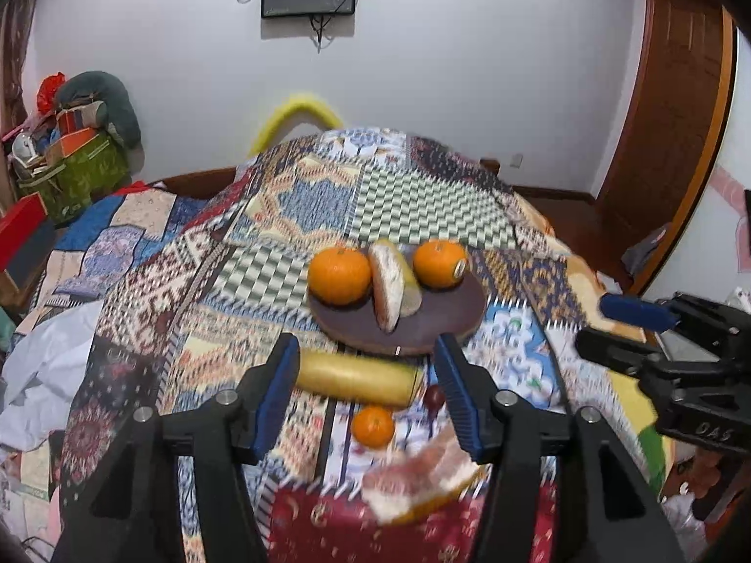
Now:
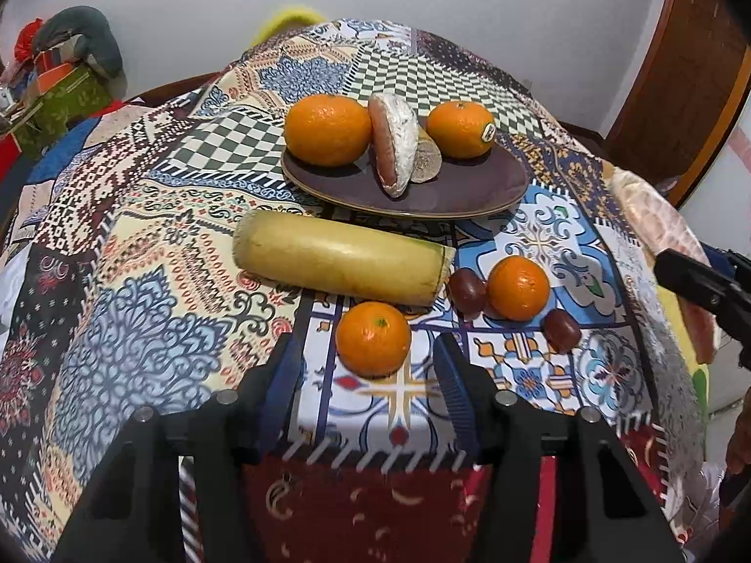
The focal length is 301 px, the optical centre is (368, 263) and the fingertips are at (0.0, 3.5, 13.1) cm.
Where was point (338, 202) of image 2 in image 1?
[350, 340]
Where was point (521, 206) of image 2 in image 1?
[481, 326]
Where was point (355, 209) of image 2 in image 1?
[362, 345]
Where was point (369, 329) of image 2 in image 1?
[370, 424]
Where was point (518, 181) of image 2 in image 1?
[478, 310]
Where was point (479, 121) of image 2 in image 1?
[452, 259]
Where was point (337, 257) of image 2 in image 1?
[351, 382]
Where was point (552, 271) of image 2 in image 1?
[499, 375]
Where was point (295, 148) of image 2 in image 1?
[317, 292]
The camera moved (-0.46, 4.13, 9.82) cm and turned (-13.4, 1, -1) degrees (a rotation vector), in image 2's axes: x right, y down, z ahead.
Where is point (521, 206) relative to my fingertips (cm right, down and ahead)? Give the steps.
In image 1: (481, 326)
Lens distortion: too large to triangulate
Estimated depth ≈ 20.5 cm
Right of the camera ≈ 11.7 cm
Down from the camera ≈ -4.3 cm
Offset = (right, down, depth) − fingertips = (11.7, -4.3, 20.5) − (0.0, 3.5, 13.1) = (11.7, -7.8, 7.4) cm
Is that point where the fingertips would close? no
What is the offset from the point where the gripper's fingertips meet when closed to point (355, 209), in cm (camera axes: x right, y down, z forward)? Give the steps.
In image 1: (362, 345)
Lens distortion: too large to triangulate
Estimated depth ≈ 16.1 cm
Right of the camera = (x − centre x) × depth ÷ focal length = (355 − 368) × 16.1 ÷ 301 = -0.7 cm
Down from the camera = (y − centre y) × depth ÷ focal length = (209 − 263) × 16.1 ÷ 301 = -2.9 cm
Offset = (right, down, depth) − fingertips = (-0.7, -2.9, 16.1) − (0.0, 3.5, 13.1) = (-0.7, -6.4, 3.0) cm
Is that point where the fingertips would close? no
